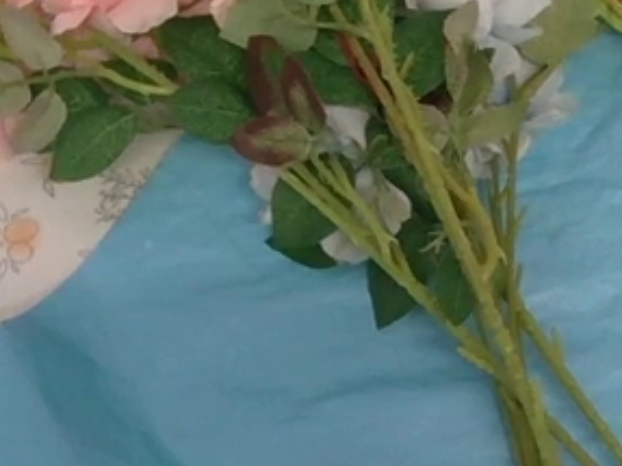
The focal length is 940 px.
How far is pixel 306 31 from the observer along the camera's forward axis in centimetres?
35.4

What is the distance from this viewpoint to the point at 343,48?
352 millimetres

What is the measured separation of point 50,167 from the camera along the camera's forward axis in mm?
399

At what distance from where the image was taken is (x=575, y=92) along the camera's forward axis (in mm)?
412

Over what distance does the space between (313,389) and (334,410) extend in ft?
0.038

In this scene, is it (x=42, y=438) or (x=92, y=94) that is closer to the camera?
(x=42, y=438)

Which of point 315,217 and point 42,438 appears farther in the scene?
point 315,217

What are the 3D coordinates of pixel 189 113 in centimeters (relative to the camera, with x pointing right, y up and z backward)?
(-4.4, 4.3, -36.8)

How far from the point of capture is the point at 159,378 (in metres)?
0.345

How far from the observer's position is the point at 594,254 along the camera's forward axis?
0.365m

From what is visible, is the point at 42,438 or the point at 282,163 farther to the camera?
the point at 282,163

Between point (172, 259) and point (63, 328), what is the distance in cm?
4.8

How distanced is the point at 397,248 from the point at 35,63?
15.5cm

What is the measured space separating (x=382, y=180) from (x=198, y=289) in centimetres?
8.1

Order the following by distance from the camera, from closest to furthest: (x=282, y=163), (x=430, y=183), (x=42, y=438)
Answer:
(x=42, y=438), (x=430, y=183), (x=282, y=163)

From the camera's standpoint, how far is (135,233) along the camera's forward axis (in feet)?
1.248

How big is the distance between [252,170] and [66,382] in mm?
116

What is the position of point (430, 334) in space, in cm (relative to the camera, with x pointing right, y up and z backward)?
(4.5, -3.8, -34.8)

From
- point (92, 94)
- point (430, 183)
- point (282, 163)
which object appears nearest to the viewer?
point (430, 183)

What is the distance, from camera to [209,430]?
0.332 m

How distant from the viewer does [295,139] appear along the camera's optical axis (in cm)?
35.2

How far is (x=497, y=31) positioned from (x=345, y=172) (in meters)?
0.082

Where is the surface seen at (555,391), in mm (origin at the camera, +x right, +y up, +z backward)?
(90, -58, -333)
